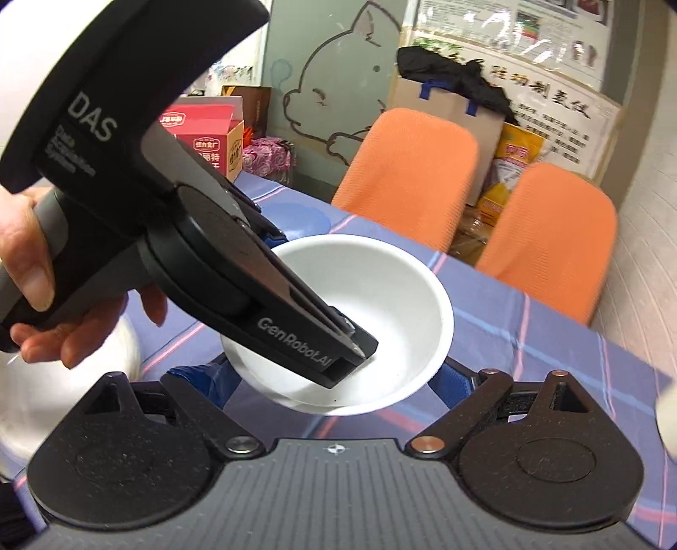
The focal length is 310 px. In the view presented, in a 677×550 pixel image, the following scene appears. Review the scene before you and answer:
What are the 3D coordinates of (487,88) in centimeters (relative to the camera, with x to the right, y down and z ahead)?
(51.2, -64.3, 86.1)

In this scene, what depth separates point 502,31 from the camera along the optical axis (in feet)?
2.646

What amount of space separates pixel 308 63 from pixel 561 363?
1.616m

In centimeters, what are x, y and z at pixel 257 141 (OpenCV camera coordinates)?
(-42.5, -70.4, 151.3)

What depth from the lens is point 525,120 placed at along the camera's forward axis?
37.53 inches

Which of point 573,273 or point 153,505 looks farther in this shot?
point 573,273

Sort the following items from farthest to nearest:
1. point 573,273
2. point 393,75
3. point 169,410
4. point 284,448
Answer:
1. point 393,75
2. point 573,273
3. point 169,410
4. point 284,448

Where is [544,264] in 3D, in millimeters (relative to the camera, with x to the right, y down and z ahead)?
(566, -31, 735)

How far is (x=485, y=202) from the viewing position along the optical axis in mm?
1062

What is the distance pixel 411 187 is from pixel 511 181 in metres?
0.466

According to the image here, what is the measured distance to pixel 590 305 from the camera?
681 millimetres

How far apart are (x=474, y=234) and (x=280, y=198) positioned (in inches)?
29.85

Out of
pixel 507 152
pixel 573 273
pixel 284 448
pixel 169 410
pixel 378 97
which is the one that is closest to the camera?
pixel 284 448

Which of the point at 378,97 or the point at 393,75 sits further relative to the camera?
the point at 378,97

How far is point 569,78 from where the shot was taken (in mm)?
755

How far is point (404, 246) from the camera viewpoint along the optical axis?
48.3cm

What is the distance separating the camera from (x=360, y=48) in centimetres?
116.8

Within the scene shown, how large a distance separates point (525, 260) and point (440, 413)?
663mm

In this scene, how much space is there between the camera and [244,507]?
0.038 meters

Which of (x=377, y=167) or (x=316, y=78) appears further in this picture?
(x=316, y=78)

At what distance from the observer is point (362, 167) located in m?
0.902

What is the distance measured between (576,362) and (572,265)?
50.4cm

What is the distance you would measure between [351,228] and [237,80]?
1.673m
